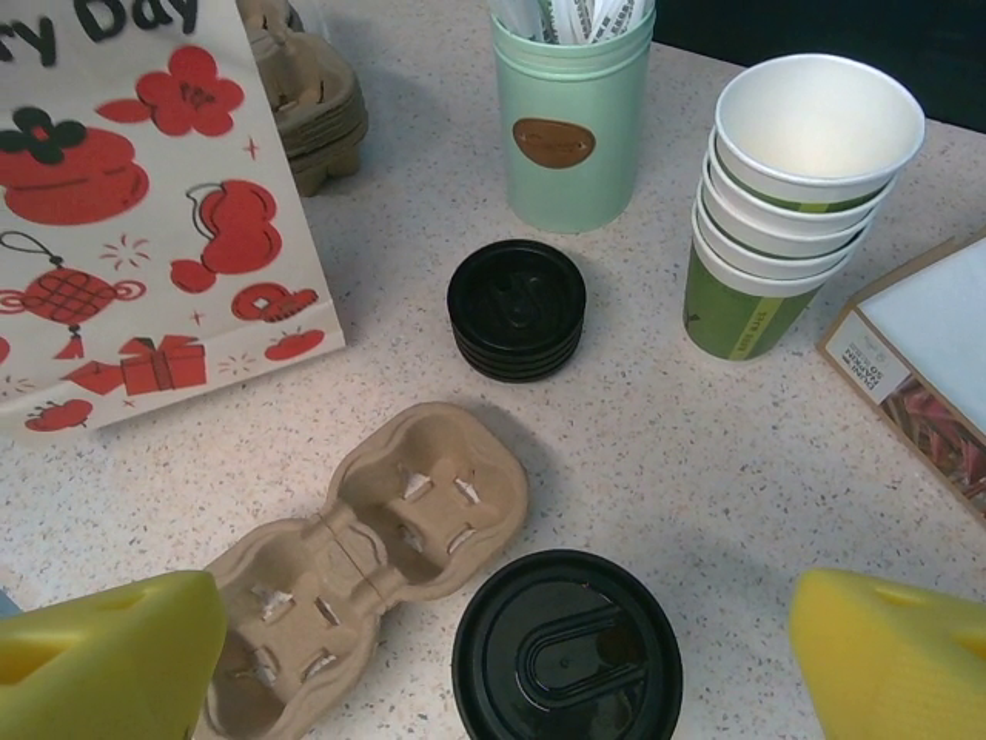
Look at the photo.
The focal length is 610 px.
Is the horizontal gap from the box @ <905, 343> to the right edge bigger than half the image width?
no
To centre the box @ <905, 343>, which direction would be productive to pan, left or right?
right
